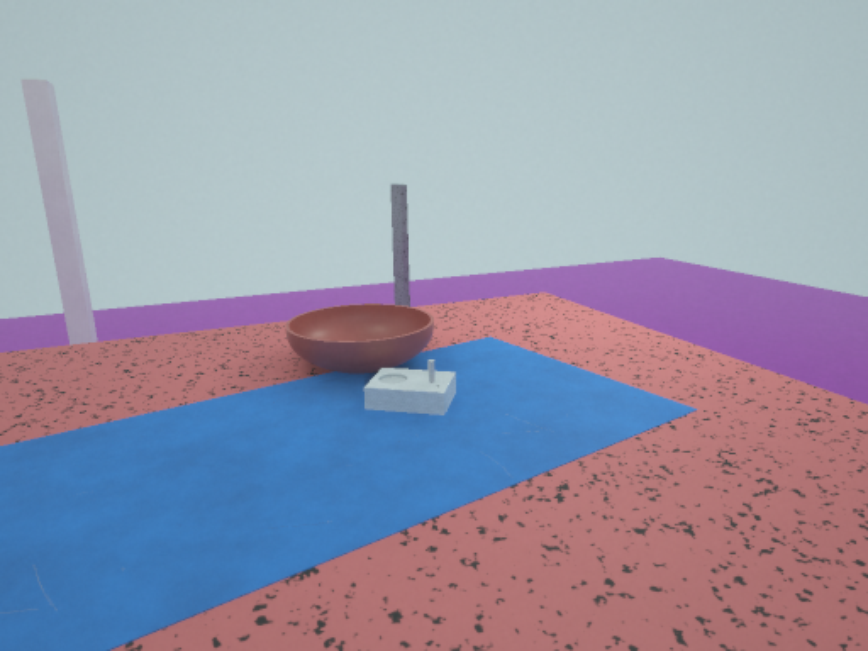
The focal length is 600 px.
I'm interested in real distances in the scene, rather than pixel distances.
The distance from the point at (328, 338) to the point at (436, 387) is 24.8 cm.
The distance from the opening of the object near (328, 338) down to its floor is 4.5 cm.
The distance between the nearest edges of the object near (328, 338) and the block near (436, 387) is 1.4 cm.
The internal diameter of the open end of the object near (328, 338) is 17.1 cm.
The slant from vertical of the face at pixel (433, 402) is 0°.
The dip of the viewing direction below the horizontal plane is 15°.
